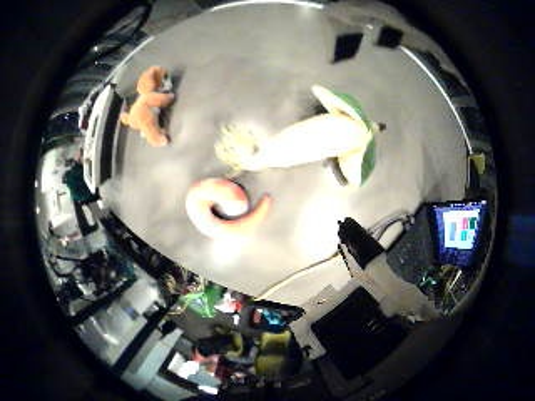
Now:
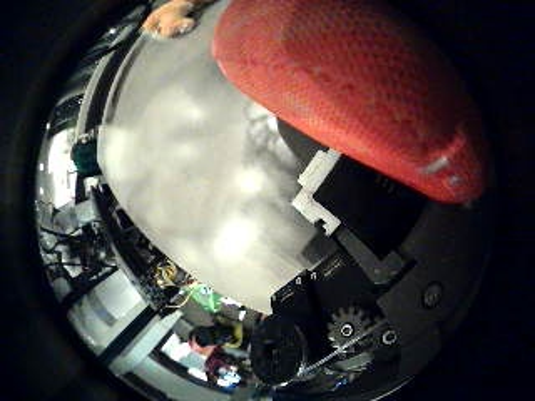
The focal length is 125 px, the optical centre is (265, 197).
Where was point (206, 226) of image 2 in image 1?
[196, 245]
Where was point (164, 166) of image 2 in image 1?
[176, 221]
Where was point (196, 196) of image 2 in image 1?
[191, 234]
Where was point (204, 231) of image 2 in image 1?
[196, 247]
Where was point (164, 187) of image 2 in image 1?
[176, 230]
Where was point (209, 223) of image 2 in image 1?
[198, 243]
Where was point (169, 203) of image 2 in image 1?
[179, 236]
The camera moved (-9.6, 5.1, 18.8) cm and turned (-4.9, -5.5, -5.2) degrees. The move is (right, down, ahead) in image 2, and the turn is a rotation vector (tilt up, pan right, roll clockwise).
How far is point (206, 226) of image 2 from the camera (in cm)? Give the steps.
Match in image 1: (196, 245)
Lens distortion: too large to triangulate
Estimated depth ≈ 11.4 cm
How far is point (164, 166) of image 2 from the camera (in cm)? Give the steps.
Match in image 1: (176, 221)
Lens distortion: too large to triangulate
Estimated depth ≈ 10.9 cm
